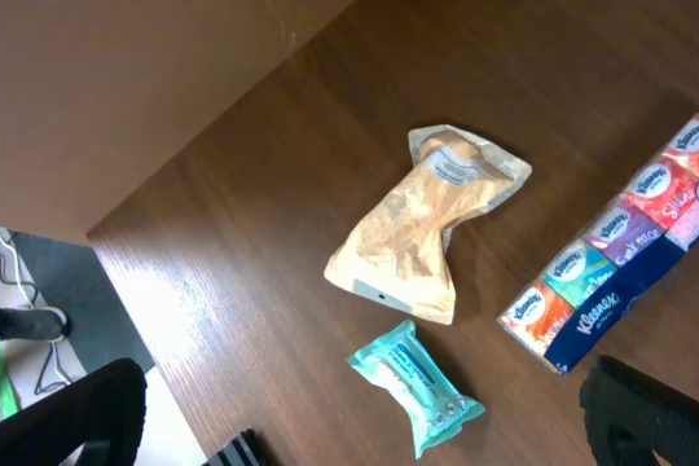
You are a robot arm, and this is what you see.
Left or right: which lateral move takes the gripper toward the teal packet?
right
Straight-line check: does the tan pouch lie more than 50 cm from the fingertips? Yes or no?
no
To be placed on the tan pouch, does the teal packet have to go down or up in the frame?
up
